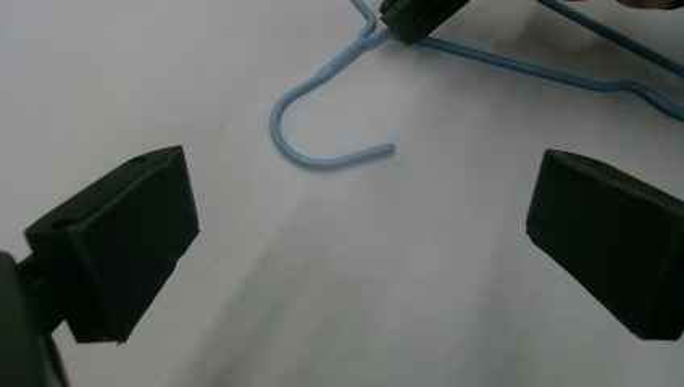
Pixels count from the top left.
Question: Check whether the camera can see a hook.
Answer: Yes

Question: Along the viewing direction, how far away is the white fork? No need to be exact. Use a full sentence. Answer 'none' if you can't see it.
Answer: none

